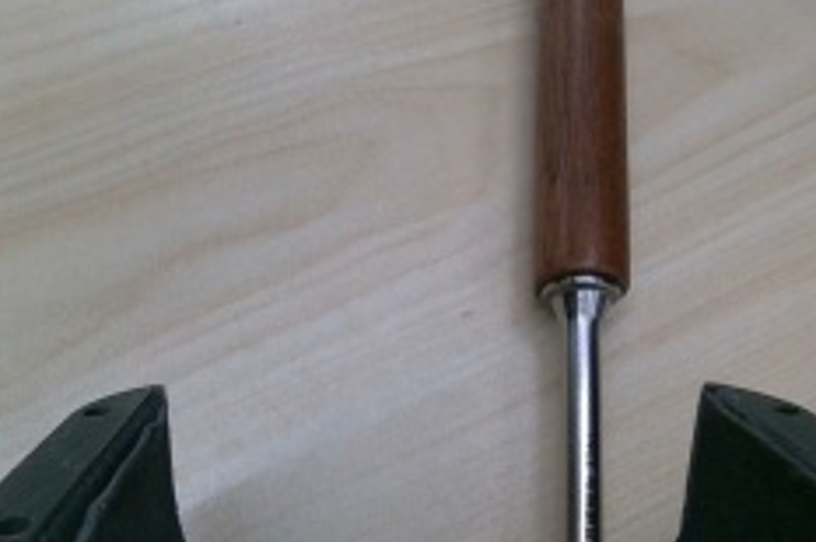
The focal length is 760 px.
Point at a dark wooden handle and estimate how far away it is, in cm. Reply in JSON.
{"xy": [583, 208], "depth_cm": 13.9}
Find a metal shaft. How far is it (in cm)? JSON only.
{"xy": [583, 295], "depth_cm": 13.8}
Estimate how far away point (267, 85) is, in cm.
15.9
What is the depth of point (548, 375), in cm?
14.3
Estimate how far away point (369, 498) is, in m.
0.13
